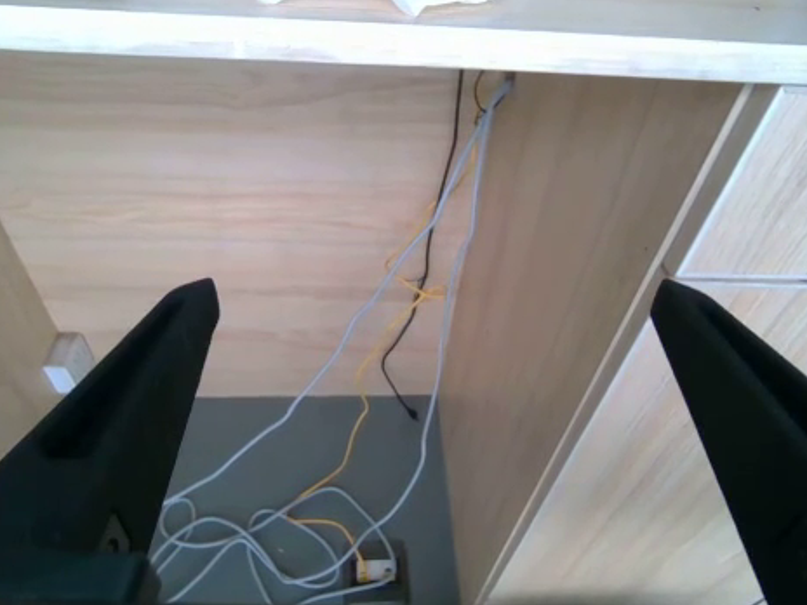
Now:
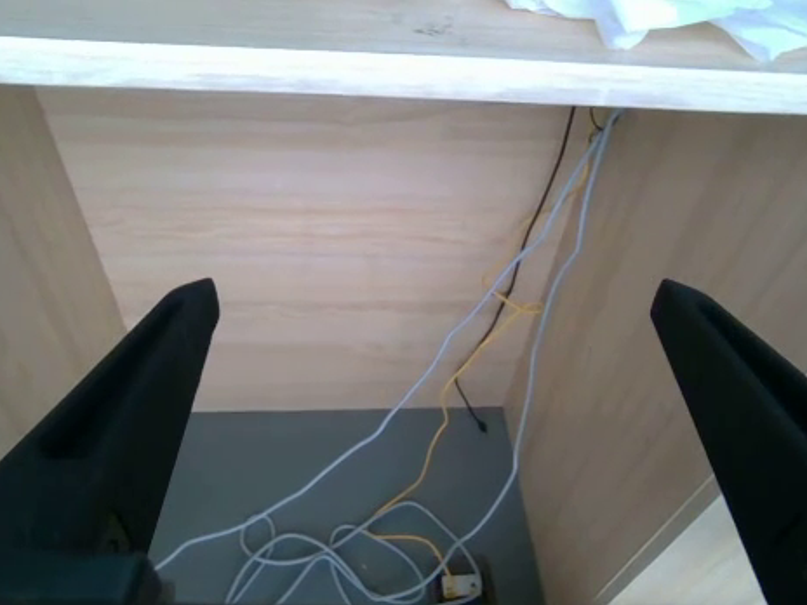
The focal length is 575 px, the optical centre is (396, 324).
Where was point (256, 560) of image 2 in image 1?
[173, 543]
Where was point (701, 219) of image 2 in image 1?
[550, 198]
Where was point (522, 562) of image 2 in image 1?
[439, 548]
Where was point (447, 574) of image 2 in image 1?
[360, 558]
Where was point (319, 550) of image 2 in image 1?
[236, 533]
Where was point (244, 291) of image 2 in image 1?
[161, 276]
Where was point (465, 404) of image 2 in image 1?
[393, 392]
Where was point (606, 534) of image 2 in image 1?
[494, 517]
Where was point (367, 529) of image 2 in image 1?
[287, 513]
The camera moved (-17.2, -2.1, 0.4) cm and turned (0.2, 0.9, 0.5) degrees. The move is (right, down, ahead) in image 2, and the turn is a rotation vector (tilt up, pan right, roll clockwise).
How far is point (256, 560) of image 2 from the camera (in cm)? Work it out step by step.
Same point in image 1: (173, 543)
Lens distortion: small
Without the rotation = (173, 543) rotated by (-0.2, -0.9, -0.5) degrees = (164, 549)
Disparity in x = 164 - 256 = -92 px
Pixels from centre = 164 - 396 = -232 px
Depth = (focal length * move right - pixels from centre * move ahead) / disparity = (575 * (-17.2) - (-232) * 0.4) / (-92) = (-9890 - (-92.8)) / (-92) = -9797.2 / (-92) = 106.5 cm
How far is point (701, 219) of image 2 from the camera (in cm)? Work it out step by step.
Same point in image 1: (550, 198)
Lens distortion: small
Without the rotation = (550, 198) rotated by (-0.2, -0.9, -0.5) degrees = (539, 199)
Disparity in x = 539 - 701 = -162 px
Pixels from centre = 539 - 396 = 143 px
Depth = (focal length * move right - pixels from centre * move ahead) / disparity = (575 * (-17.2) - 143 * 0.4) / (-162) = (-9890 - 57.2) / (-162) = -9947.2 / (-162) = 61.4 cm
